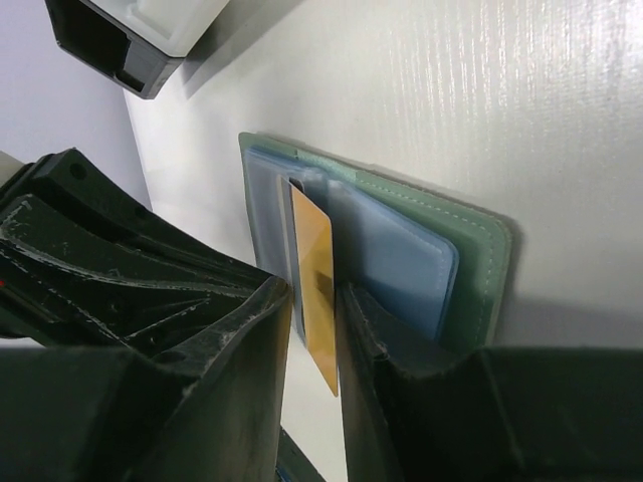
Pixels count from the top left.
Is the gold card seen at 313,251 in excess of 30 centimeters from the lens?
no

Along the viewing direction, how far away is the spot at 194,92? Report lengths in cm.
29.6 centimeters

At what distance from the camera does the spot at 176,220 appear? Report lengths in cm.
49.5 centimeters

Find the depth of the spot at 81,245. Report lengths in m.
0.164 meters

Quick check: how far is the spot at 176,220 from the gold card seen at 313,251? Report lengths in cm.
38.6 centimeters

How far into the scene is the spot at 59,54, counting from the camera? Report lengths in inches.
25.6 inches

